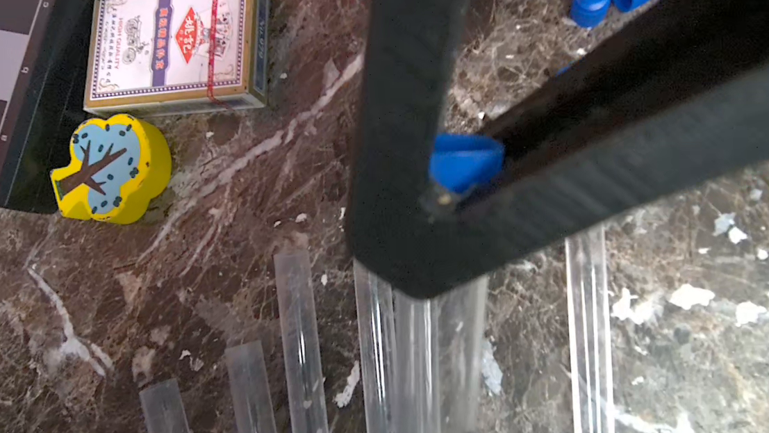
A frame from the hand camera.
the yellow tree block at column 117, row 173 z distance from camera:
8.8 inches
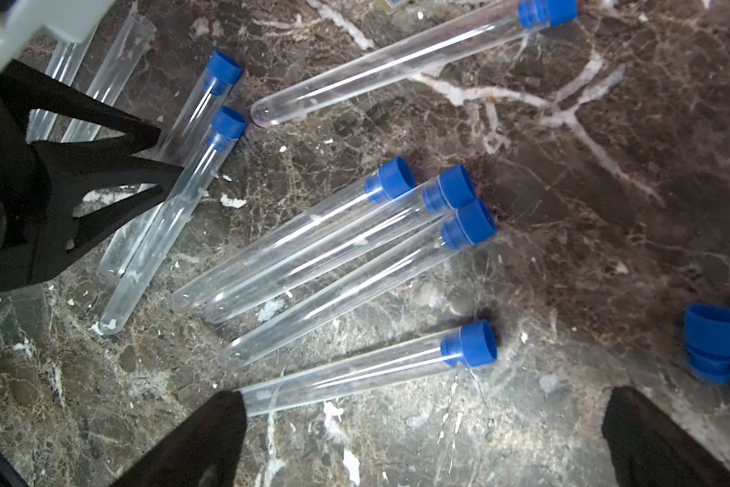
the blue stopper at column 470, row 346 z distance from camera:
5.8 inches
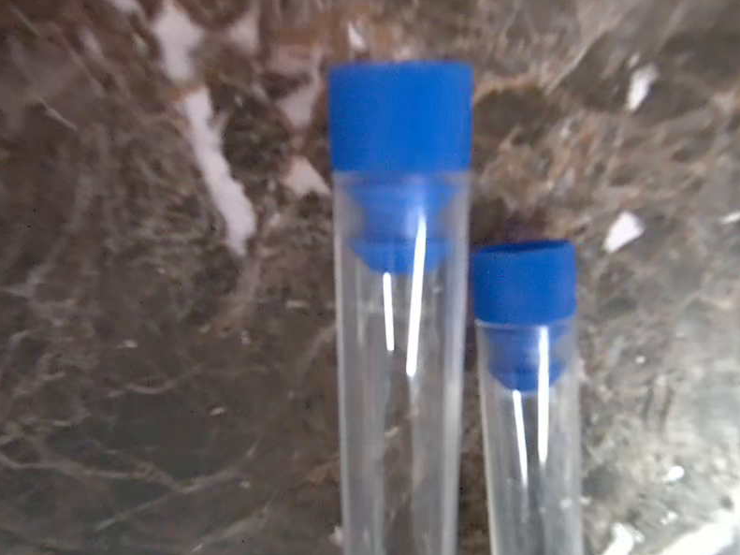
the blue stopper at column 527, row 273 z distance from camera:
3.6 inches
